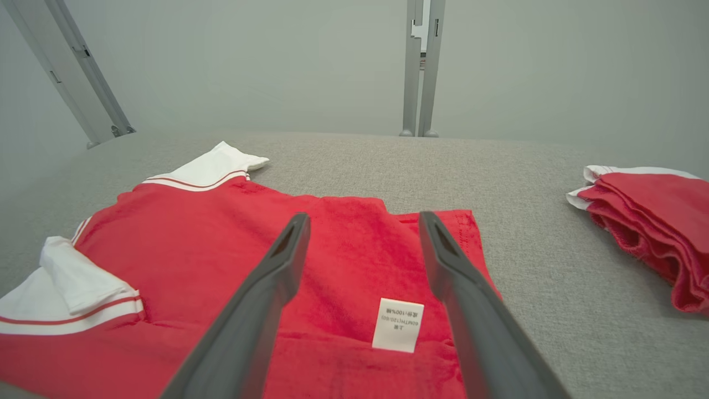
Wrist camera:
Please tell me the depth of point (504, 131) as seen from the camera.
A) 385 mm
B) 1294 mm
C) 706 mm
C) 706 mm

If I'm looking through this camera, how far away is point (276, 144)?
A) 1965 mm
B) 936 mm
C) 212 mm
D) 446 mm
D) 446 mm

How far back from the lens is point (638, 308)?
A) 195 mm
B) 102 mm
A) 195 mm

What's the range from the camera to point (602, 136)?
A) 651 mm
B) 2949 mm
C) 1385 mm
A) 651 mm

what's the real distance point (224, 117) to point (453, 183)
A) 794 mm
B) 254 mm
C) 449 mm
A) 794 mm

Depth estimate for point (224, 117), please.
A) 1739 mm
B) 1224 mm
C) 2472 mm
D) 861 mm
D) 861 mm

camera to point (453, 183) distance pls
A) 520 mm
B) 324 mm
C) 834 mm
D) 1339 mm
B) 324 mm

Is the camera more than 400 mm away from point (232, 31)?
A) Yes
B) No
A) Yes

